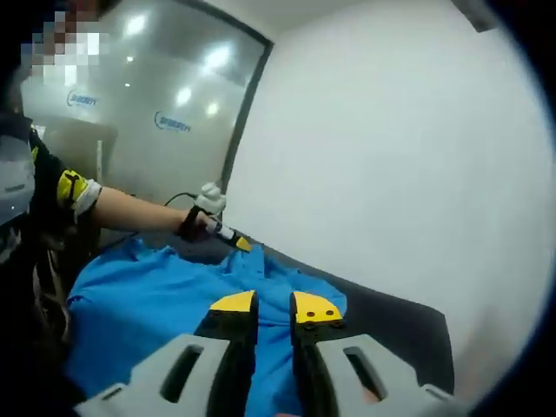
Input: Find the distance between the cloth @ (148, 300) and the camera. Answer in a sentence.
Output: The depth is 20.6 cm.
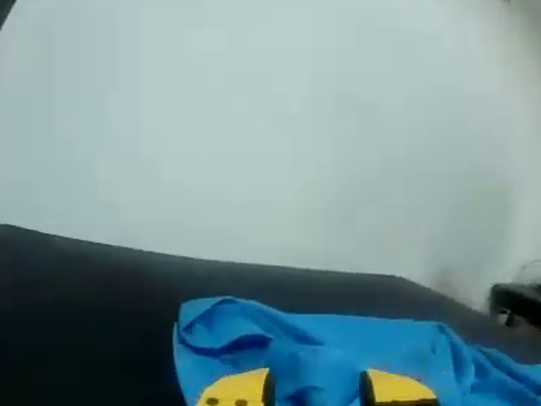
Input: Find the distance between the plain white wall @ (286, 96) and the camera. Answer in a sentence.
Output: The depth is 57.1 cm.
